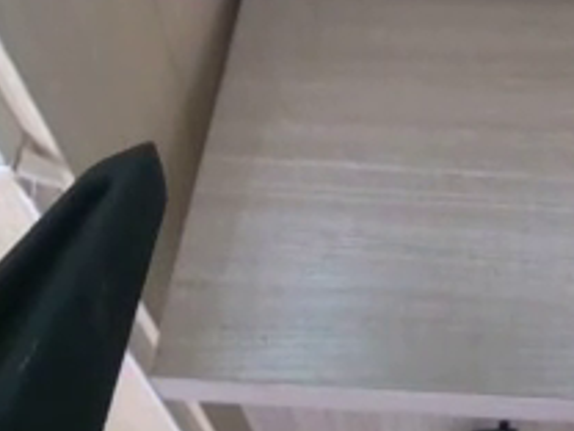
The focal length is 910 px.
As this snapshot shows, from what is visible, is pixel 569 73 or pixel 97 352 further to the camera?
pixel 569 73

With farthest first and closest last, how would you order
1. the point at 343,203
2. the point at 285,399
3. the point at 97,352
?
1. the point at 343,203
2. the point at 285,399
3. the point at 97,352

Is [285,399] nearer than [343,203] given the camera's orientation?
Yes

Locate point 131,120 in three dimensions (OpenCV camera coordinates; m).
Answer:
(-0.076, -0.047, 0.476)

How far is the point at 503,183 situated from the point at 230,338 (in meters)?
0.167

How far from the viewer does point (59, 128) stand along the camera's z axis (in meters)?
0.408

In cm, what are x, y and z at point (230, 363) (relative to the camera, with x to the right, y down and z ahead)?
(-2.6, 7.1, 45.2)

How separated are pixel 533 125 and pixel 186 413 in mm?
312

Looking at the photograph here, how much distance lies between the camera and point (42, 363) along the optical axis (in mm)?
96

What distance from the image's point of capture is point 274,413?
20.37 inches

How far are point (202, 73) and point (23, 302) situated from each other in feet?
1.557

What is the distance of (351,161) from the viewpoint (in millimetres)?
510

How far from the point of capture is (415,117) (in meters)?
0.523

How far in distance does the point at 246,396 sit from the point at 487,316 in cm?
12.4

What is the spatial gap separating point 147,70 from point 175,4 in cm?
4.8

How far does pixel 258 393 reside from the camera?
0.456 metres

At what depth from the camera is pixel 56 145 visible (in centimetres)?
41.0

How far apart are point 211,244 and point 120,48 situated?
10.9cm

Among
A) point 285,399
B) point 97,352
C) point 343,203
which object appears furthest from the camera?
point 343,203

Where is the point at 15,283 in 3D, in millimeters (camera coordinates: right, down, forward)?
(-29, 7, 105)

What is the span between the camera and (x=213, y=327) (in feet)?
1.522

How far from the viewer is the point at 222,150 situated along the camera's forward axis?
0.524 m
